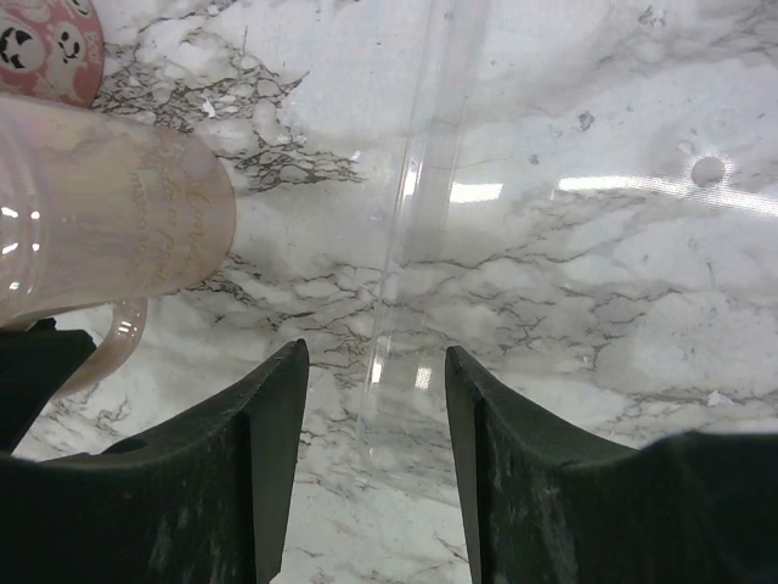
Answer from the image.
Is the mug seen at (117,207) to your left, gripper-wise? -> yes
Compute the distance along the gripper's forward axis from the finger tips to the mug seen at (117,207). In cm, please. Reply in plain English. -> Along where the gripper points, the separation between its tips and the mug seen at (117,207) is 5.3 cm.
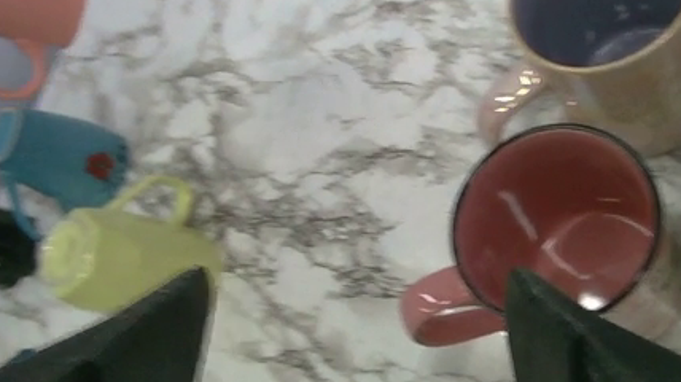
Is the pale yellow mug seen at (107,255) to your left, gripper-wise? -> yes
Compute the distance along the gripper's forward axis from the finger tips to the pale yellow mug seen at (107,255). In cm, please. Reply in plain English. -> Along where the gripper points, the separation between its tips and the pale yellow mug seen at (107,255) is 16.3 cm.
